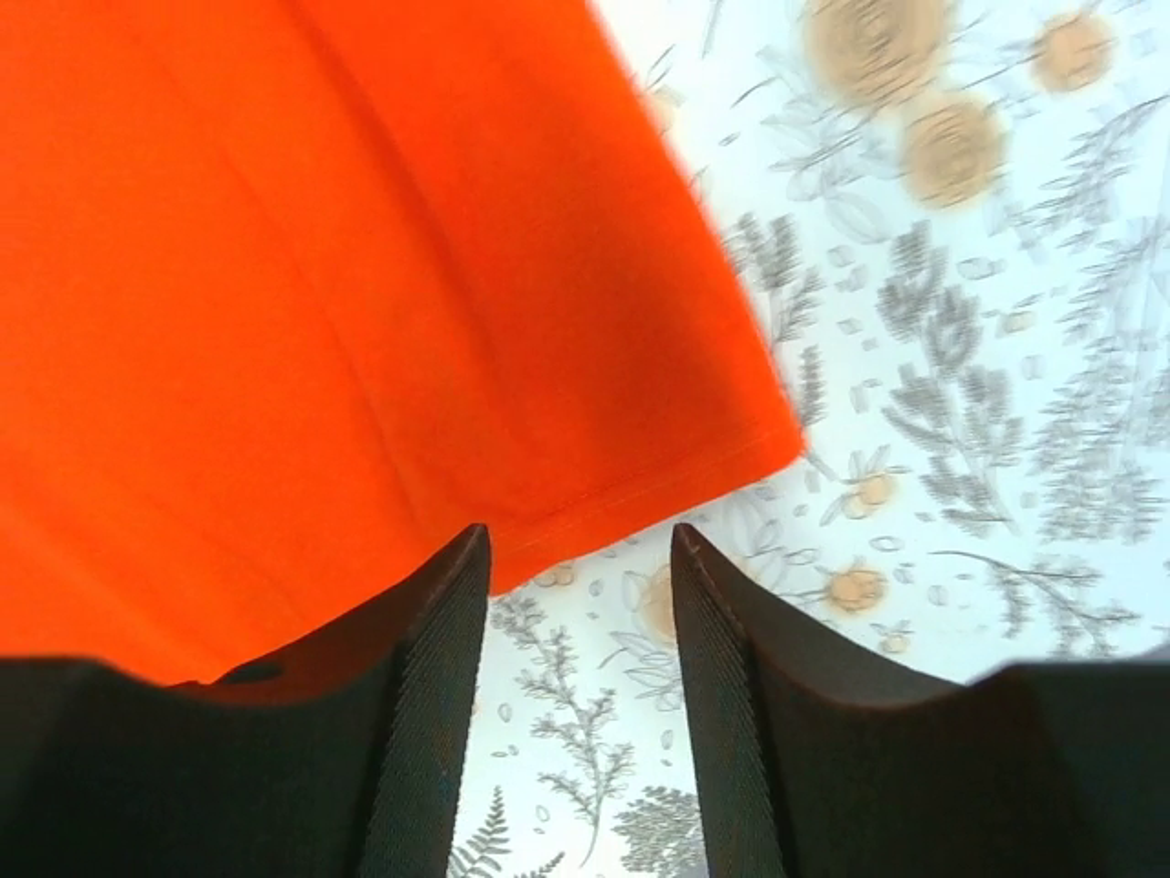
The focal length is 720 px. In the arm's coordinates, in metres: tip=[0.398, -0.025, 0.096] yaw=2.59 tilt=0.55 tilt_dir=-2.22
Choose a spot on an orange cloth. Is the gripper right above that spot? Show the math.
Orange cloth: pixel (368, 278)
Spot straight below the gripper: (566, 427)
Gap right in the image ≈ -0.057 m
Gap up in the image ≈ 0.046 m
Image right, in the arm's axes = (cos(yaw), sin(yaw)) = (cos(2.59), sin(2.59)) = (-0.852, 0.524)
Image up, in the arm's axes = (-sin(yaw), cos(yaw)) = (-0.524, -0.852)
Move = gap right * image right + gap up * image up = -0.057 * (-0.852, 0.524) + 0.046 * (-0.524, -0.852) = (0.024, -0.069) m
New position = tip + move = (0.398, -0.025) + (0.024, -0.069) = (0.422, -0.094) m
Distance to move = sqrt(0.024^2 + (-0.069)^2) = 0.073 m
Lined up (within 0.02 m)? 0.073 >= 0.02, so no
